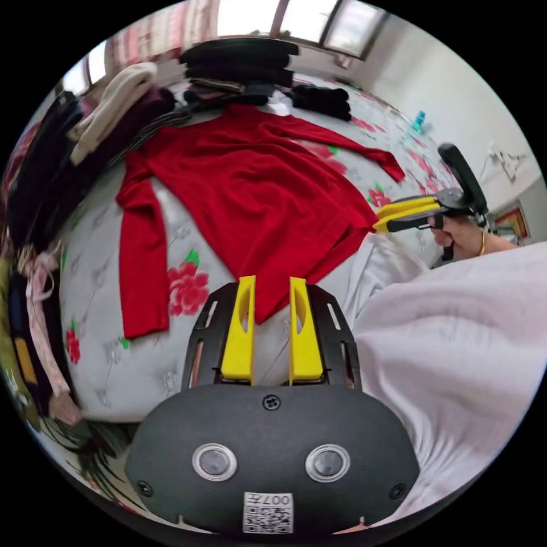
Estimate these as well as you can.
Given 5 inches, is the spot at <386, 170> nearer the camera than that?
No
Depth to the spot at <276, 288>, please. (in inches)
8.0 inches
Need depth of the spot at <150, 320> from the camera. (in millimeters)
170 millimeters
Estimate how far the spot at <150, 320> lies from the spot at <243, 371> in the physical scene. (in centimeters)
18.7 centimeters
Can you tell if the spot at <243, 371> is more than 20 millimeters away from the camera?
Yes
